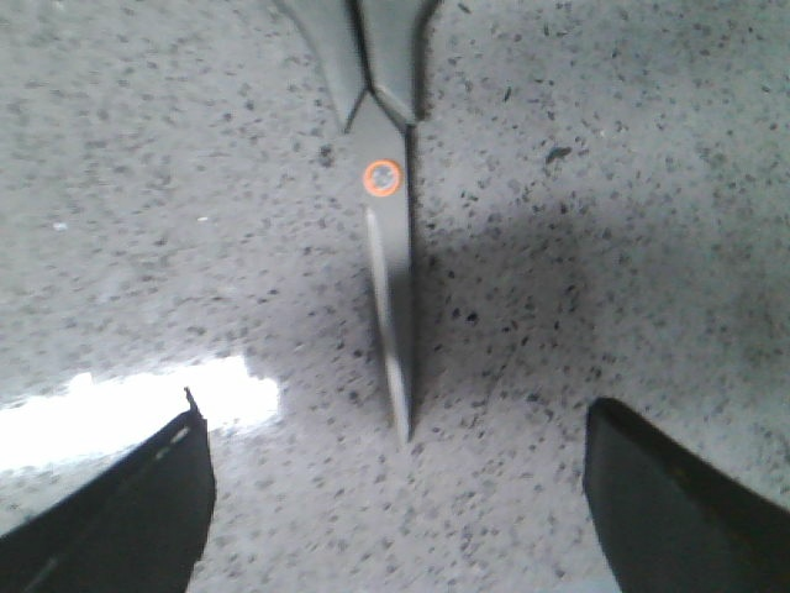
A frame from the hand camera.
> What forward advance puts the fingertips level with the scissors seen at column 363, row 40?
9.1 centimetres.
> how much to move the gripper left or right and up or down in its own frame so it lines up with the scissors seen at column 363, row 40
1.0 centimetres left, 7.5 centimetres up.
